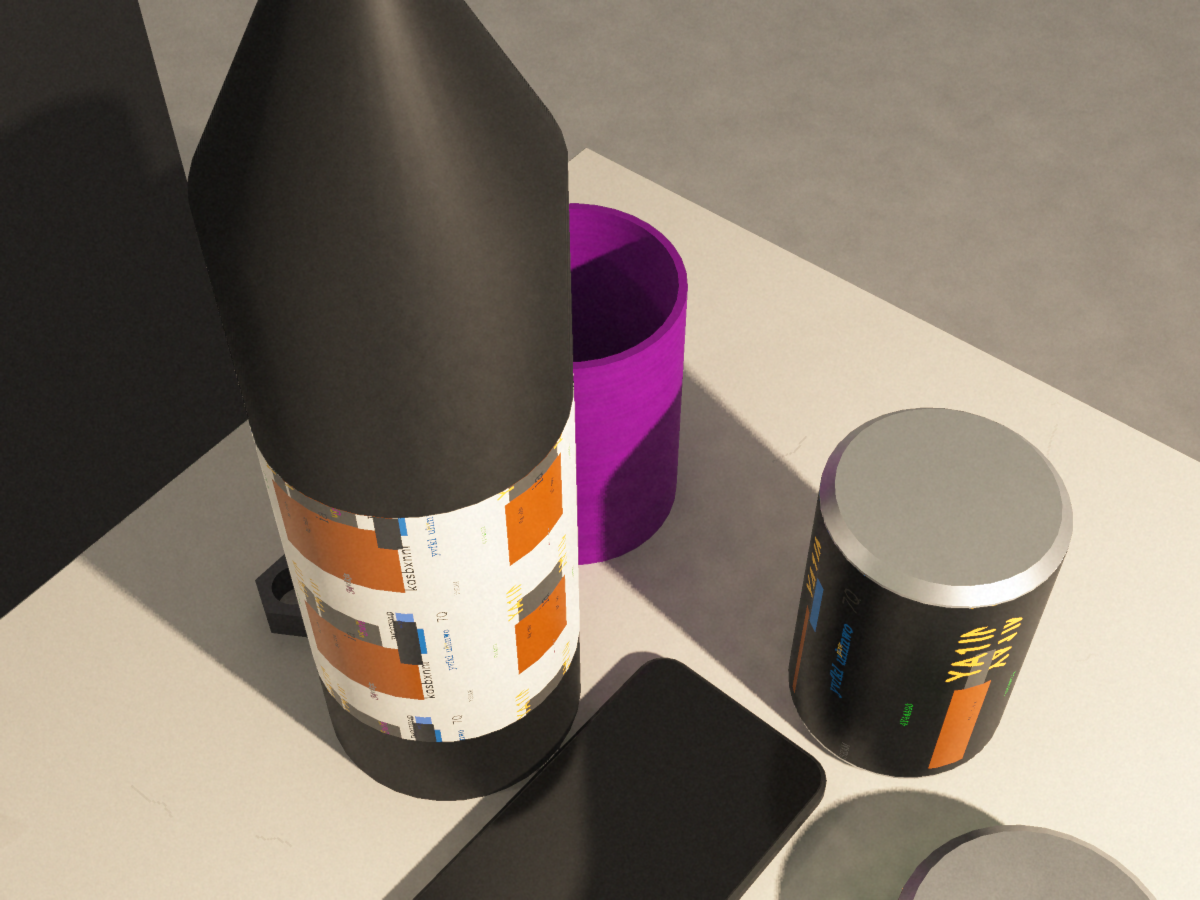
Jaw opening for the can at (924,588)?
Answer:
about 7.1 cm
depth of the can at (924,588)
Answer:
about 42.9 cm
